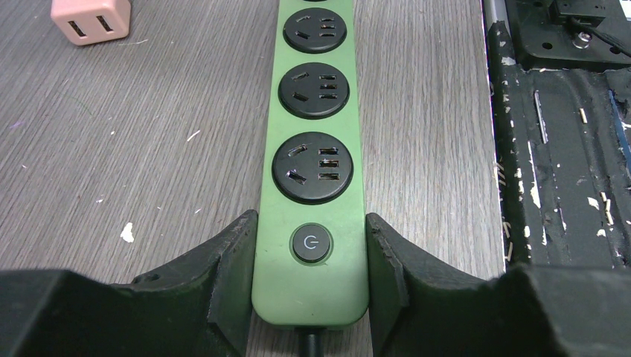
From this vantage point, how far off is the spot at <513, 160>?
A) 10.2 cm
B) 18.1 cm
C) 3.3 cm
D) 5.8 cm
B
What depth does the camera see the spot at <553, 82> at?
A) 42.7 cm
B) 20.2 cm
B
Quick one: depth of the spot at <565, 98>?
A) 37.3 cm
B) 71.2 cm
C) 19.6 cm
C
